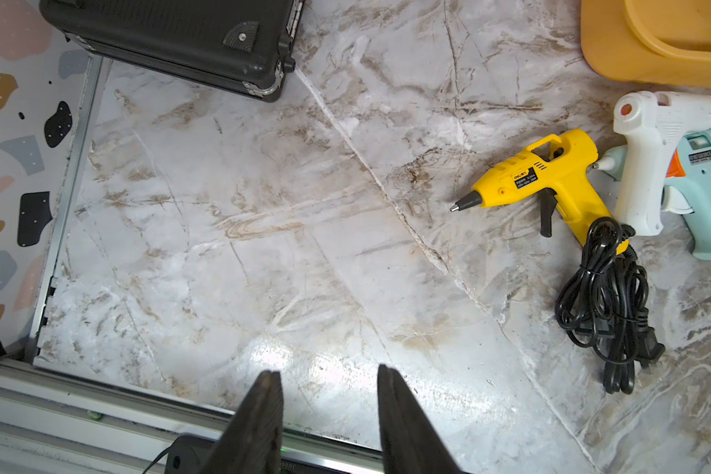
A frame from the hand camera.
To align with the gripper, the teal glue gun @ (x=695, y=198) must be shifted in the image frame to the left.
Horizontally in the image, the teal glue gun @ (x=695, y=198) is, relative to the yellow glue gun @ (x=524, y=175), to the right.
